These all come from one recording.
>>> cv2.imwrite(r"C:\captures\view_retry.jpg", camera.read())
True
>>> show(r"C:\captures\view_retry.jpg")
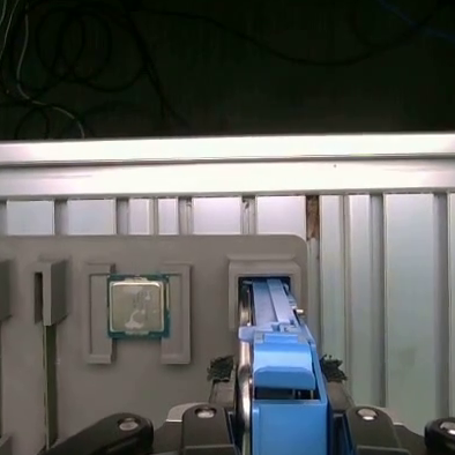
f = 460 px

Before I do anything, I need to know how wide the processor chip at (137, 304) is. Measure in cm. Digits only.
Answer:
3.6
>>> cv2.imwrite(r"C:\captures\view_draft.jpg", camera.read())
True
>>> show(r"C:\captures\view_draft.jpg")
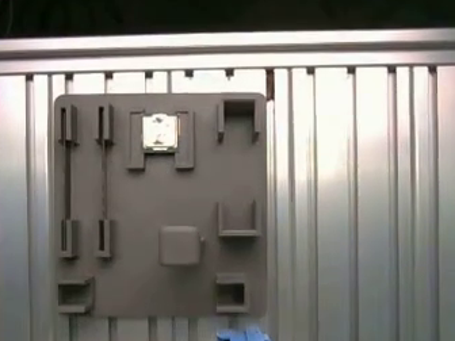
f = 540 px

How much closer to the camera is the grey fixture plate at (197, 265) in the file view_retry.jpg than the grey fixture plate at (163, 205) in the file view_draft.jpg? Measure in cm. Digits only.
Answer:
24.3
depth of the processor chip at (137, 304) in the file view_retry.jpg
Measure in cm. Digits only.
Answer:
26.8
